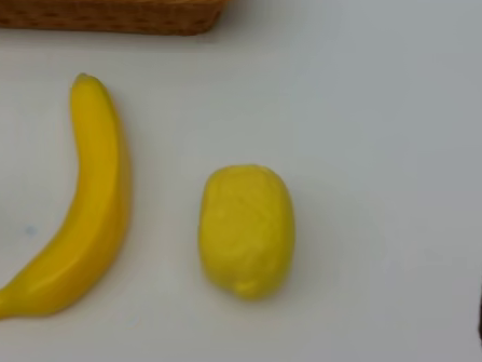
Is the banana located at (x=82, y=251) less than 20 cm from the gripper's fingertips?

no

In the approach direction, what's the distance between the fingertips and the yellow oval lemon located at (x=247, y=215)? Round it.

About 22 cm.

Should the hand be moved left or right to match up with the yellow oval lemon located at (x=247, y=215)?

I'm going with right.

